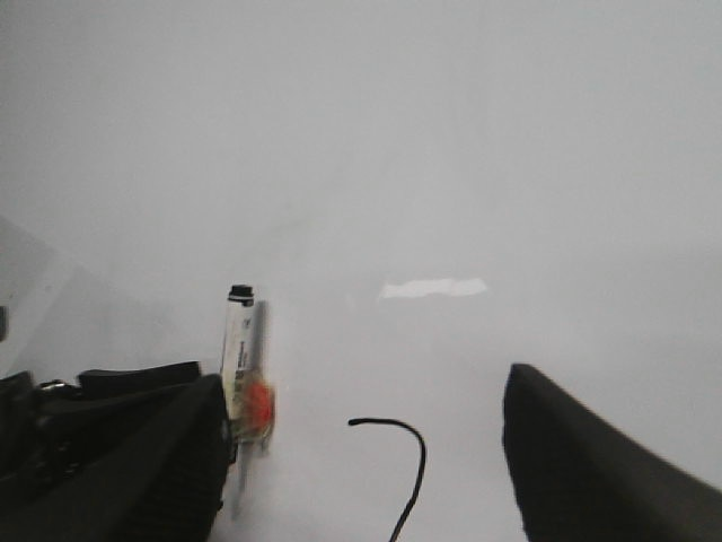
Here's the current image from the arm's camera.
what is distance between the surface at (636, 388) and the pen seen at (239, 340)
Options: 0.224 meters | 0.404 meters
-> 0.224 meters
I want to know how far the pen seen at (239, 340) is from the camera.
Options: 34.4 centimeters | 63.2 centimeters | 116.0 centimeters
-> 34.4 centimeters
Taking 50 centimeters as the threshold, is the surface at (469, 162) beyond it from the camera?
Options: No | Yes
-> No
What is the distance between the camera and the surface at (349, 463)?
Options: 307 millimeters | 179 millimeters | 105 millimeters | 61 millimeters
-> 307 millimeters
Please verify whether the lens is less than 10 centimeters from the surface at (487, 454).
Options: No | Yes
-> No
